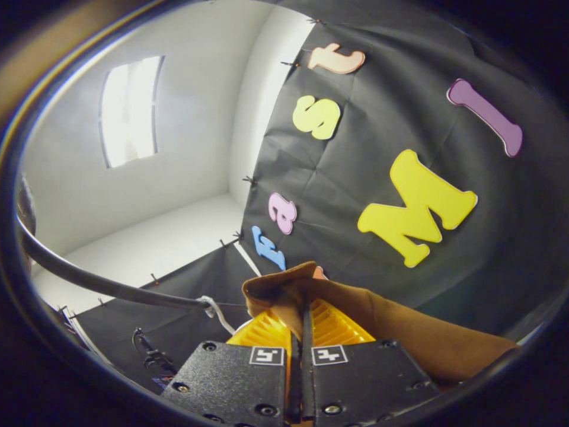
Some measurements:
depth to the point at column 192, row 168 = 200.8cm.
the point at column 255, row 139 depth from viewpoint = 164.8cm.
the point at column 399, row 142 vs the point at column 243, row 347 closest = The point at column 243, row 347.
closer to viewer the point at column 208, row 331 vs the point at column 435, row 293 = The point at column 435, row 293.
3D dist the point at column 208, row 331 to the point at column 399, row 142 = 152.2cm.
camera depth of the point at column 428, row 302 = 44.9cm.
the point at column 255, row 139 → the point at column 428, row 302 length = 183.0cm.
